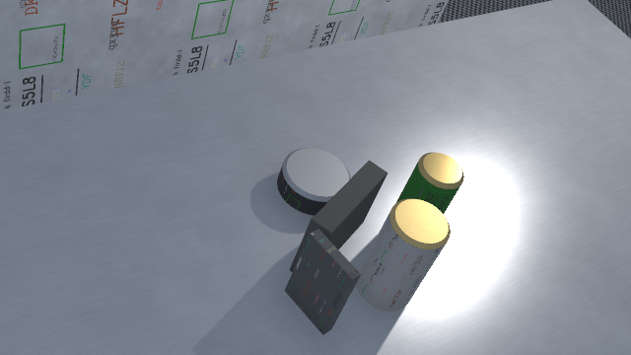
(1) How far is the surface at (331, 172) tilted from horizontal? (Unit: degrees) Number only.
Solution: 0
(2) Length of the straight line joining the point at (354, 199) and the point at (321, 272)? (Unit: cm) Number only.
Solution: 9.7
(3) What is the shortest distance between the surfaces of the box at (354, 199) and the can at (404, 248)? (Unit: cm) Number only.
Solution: 3.4
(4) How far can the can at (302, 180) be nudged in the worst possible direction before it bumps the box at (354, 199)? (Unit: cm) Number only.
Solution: 0.6
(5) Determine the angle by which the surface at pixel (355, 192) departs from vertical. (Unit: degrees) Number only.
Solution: 90
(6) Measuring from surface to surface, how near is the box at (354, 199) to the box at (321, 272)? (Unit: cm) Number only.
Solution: 1.4
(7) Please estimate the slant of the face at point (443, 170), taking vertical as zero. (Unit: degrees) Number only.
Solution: 90
